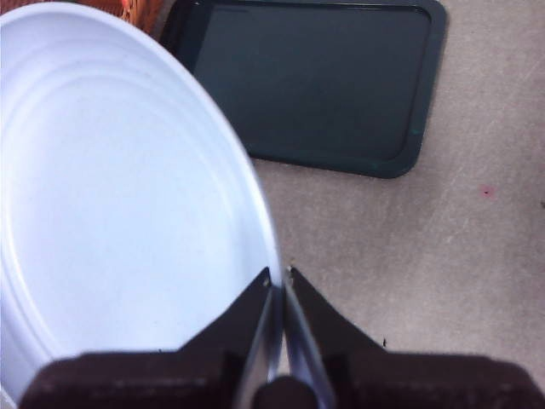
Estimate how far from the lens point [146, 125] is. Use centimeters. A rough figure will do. 15 centimeters.
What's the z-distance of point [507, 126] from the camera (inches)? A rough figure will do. 12 inches.
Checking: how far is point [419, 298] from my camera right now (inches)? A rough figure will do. 11 inches.
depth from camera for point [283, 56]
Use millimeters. 363 millimeters.
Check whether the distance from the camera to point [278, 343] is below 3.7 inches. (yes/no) No.
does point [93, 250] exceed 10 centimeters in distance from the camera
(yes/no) Yes.
